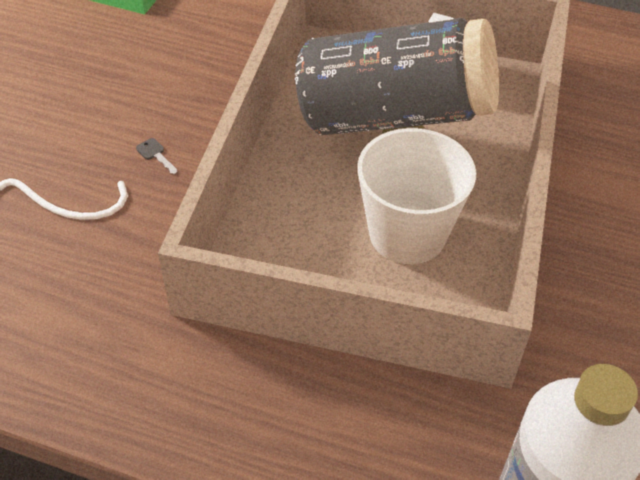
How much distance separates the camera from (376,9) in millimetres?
874

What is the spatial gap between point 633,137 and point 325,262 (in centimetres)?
31.8

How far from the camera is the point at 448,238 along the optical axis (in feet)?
2.40

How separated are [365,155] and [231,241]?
0.13 metres

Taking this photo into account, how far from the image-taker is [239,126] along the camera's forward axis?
2.406 feet

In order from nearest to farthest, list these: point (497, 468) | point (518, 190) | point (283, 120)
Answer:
point (497, 468), point (518, 190), point (283, 120)

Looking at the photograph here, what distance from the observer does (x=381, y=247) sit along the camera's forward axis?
2.330 ft

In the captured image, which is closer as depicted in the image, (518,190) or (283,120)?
(518,190)

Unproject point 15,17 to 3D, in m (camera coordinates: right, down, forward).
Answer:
(-0.312, -0.228, 0.916)

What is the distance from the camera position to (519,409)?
2.087ft

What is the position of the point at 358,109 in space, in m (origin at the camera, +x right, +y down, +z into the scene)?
(0.031, -0.104, 0.715)

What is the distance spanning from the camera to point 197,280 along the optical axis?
640 mm

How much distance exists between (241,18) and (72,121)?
0.21 meters

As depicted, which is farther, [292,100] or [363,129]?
[292,100]

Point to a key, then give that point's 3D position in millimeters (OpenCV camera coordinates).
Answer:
(155, 152), at (-145, -77, 791)

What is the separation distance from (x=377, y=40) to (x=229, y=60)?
0.711ft

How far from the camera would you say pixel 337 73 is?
71.0 centimetres

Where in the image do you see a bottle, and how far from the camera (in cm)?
(579, 430), 47.8 cm

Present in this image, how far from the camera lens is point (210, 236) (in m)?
0.71
